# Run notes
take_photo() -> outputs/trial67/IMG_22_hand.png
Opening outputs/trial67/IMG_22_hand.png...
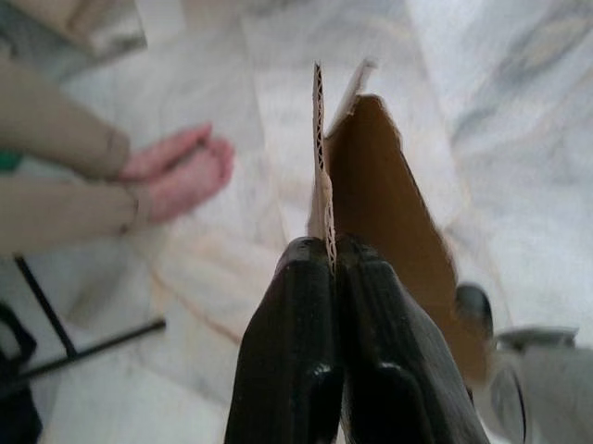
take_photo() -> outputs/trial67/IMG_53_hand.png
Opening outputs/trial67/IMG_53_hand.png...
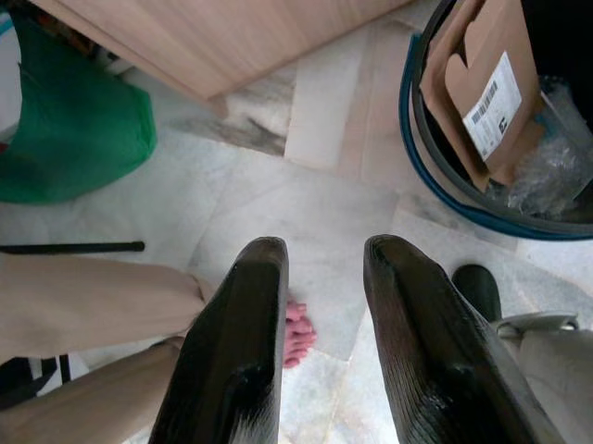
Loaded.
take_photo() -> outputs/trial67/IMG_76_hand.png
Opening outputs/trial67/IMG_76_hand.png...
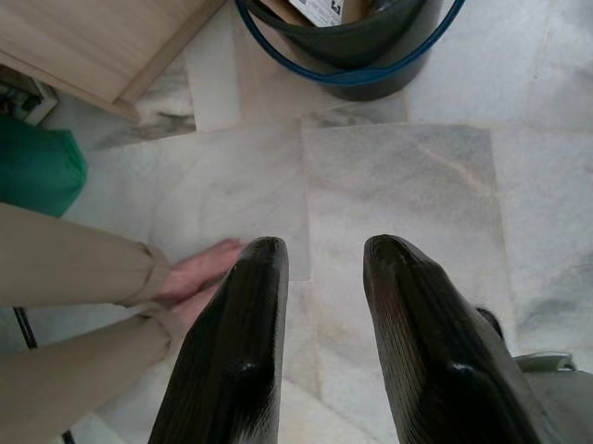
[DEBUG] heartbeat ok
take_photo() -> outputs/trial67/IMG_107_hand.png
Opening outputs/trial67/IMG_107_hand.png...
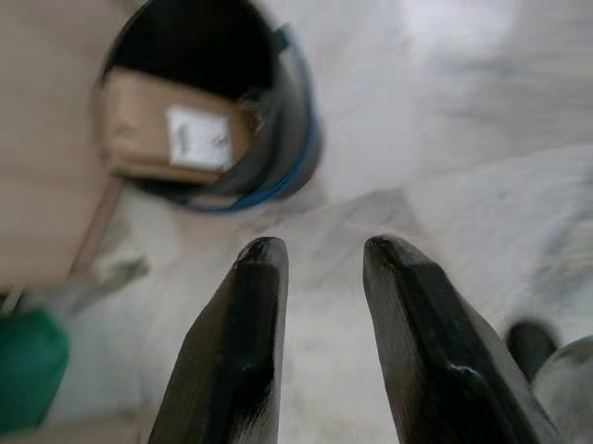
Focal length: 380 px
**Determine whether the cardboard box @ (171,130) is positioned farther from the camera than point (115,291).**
no

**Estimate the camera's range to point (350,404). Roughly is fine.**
65cm

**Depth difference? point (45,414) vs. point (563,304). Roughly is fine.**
36cm

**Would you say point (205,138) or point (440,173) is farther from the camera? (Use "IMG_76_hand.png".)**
point (205,138)

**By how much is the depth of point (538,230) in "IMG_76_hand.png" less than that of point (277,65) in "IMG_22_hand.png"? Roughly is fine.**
18cm

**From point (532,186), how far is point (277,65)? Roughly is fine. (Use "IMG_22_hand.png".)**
53cm

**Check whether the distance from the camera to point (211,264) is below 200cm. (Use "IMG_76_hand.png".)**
yes

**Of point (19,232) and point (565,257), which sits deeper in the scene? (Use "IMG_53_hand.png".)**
point (19,232)

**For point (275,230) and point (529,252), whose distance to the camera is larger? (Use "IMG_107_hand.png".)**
point (275,230)

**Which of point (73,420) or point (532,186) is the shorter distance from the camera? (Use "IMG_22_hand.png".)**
point (532,186)

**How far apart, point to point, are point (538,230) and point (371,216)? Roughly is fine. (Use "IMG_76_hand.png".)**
26cm

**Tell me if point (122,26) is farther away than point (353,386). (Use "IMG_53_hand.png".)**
no

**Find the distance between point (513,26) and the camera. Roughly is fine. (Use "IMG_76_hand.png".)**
63cm

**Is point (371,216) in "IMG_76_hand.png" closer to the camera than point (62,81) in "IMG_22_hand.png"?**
yes

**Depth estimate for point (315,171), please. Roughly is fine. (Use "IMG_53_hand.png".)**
70cm

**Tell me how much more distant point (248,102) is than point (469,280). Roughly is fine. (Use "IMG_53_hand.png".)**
18cm

